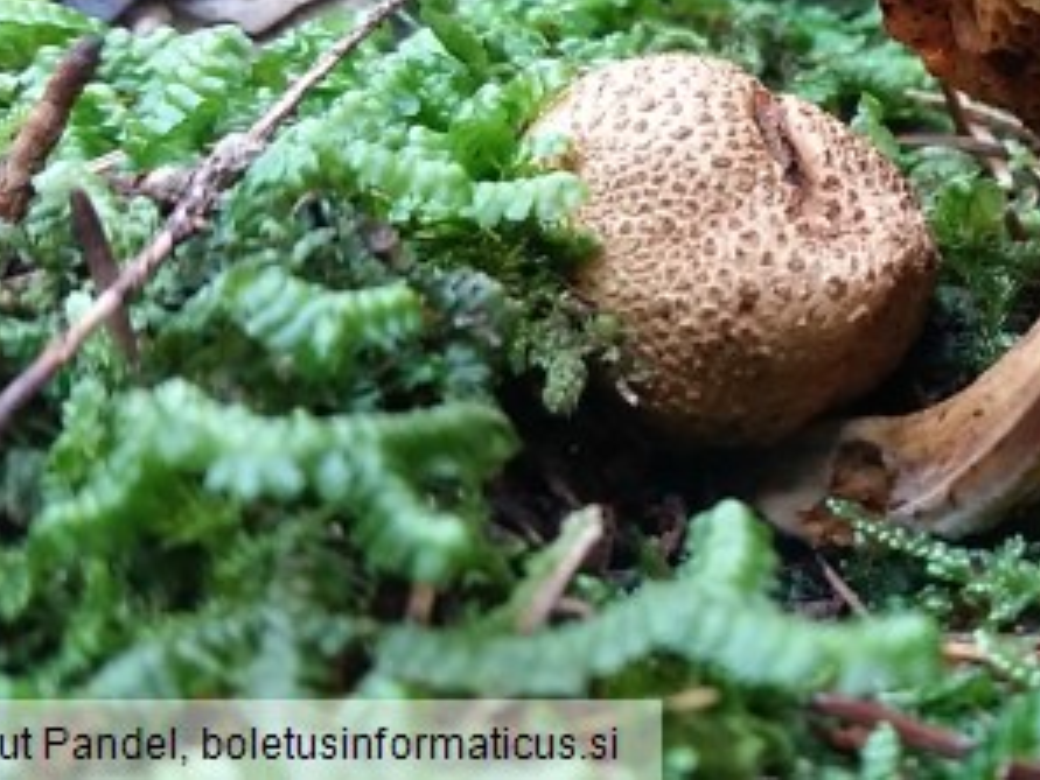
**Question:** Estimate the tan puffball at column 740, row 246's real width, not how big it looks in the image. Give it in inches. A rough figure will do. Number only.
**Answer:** 1

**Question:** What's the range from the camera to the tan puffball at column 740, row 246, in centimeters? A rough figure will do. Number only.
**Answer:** 16

